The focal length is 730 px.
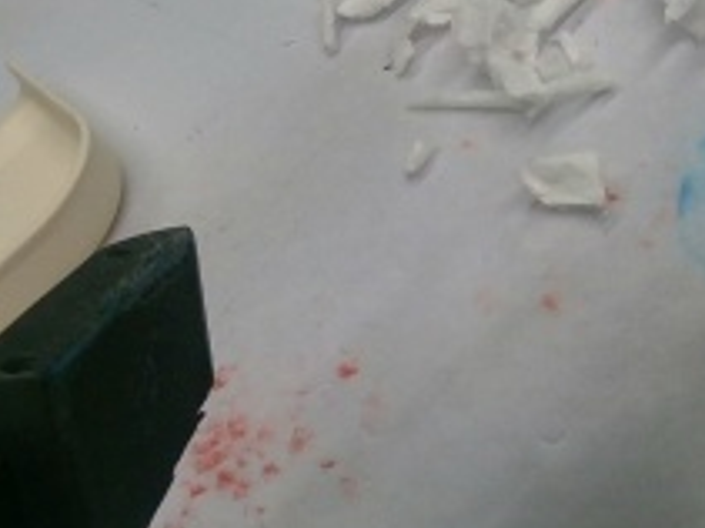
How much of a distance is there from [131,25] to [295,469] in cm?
20.6

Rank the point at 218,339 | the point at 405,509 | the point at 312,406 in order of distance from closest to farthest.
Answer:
the point at 405,509, the point at 312,406, the point at 218,339

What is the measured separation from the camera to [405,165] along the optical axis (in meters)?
0.187

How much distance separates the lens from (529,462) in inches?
5.09

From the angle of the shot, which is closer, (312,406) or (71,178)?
(312,406)

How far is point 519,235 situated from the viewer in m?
0.160

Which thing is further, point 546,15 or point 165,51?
point 165,51

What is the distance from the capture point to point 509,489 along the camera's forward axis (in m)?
0.128

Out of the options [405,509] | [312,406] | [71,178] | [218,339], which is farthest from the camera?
[71,178]

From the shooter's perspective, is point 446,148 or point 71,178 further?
point 71,178

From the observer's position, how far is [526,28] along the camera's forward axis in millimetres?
191

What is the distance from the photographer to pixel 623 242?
0.148 meters

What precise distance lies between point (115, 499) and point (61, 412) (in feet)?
0.046

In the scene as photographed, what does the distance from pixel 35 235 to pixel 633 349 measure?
5.98 inches

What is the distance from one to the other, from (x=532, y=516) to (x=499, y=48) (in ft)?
0.394

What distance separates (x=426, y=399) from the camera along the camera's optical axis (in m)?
0.146

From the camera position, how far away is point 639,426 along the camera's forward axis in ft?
0.409

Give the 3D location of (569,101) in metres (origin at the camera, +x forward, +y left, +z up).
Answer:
(0.177, -0.054, 0.040)

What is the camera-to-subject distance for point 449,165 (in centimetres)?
18.1

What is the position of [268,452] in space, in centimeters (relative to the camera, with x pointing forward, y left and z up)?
(15.4, 1.7, -4.0)

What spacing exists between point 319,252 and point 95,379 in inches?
4.15

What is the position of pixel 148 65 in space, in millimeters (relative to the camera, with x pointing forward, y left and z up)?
(268, 70, 69)

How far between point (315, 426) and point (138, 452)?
2.73 inches
